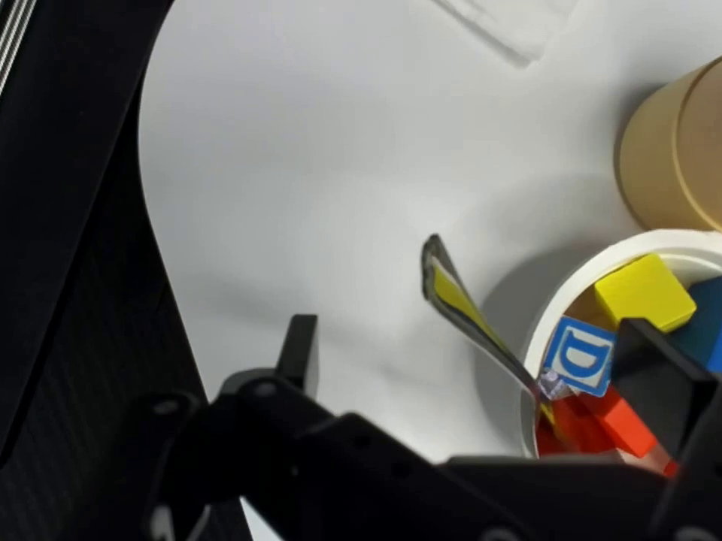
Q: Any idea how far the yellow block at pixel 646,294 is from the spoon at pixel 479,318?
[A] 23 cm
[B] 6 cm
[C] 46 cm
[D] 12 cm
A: [D] 12 cm
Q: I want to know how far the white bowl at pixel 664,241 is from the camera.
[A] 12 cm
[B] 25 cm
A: [B] 25 cm
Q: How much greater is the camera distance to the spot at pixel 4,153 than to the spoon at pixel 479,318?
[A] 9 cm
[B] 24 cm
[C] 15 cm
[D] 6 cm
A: [A] 9 cm
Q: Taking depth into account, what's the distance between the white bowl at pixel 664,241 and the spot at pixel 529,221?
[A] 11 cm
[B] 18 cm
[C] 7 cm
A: [C] 7 cm
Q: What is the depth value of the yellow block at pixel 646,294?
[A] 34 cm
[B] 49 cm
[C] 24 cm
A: [C] 24 cm
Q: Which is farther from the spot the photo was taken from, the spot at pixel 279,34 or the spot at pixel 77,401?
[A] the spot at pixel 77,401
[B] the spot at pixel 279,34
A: [A] the spot at pixel 77,401
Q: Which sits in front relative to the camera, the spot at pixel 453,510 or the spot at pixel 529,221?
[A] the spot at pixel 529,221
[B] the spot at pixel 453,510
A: [B] the spot at pixel 453,510
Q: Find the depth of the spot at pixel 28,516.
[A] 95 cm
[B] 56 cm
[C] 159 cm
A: [A] 95 cm
